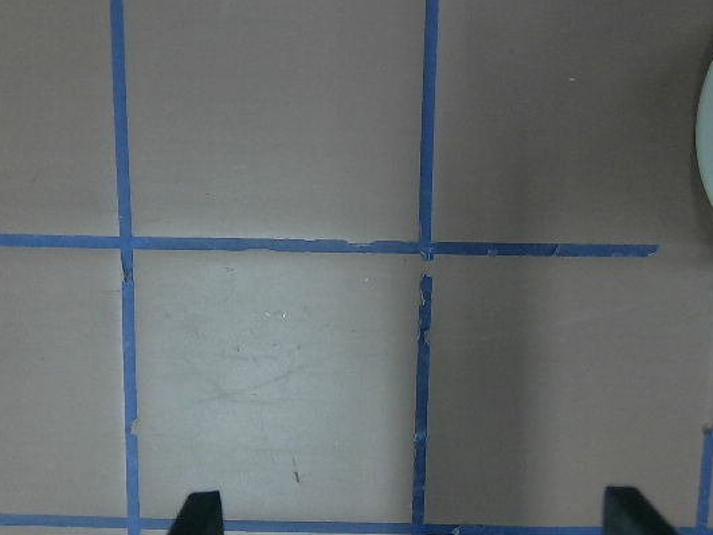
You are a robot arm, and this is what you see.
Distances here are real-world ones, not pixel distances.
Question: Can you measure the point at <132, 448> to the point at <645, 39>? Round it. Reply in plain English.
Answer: The 3D distance between the point at <132, 448> and the point at <645, 39> comes to 52 cm.

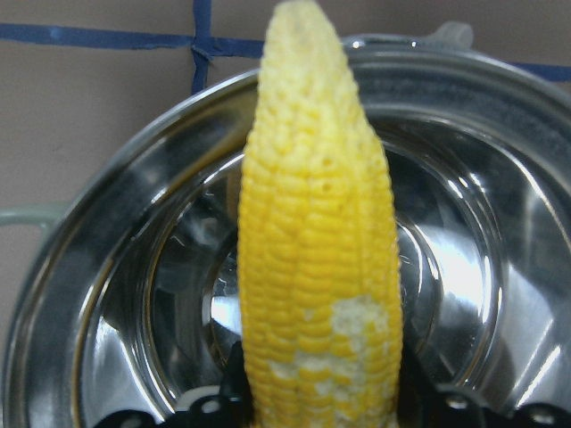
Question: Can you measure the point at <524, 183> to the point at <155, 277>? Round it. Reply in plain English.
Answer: The 3D distance between the point at <524, 183> and the point at <155, 277> comes to 17 cm.

